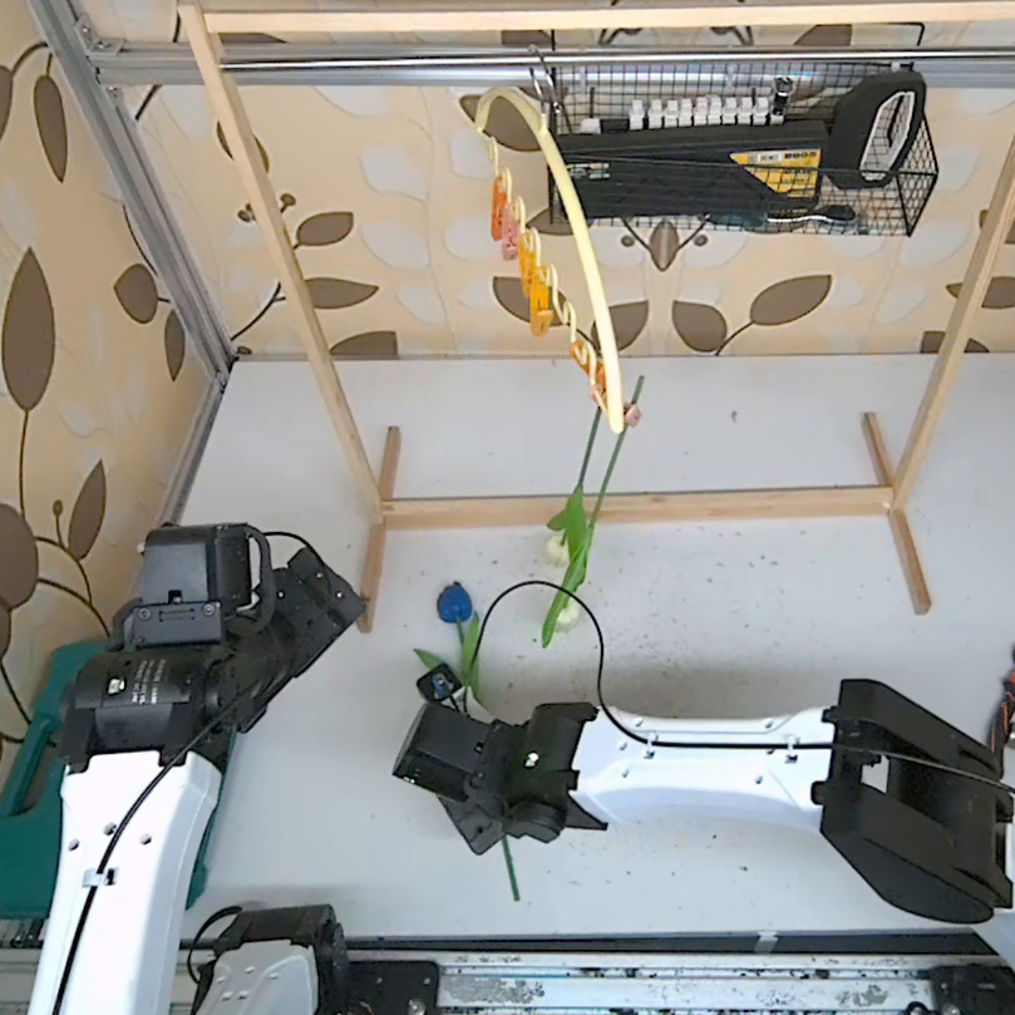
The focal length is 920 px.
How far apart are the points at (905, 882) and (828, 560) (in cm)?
56.1
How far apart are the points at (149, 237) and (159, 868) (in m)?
0.854
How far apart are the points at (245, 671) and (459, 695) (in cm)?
26.8
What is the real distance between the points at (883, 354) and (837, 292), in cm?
12.4
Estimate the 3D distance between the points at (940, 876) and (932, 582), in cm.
55.9
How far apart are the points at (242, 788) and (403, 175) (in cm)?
67.3
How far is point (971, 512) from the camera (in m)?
1.076
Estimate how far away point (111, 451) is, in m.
1.015
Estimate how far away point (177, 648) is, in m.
0.542
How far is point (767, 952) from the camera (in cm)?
80.7
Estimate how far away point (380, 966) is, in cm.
76.8
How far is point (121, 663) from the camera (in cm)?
49.9
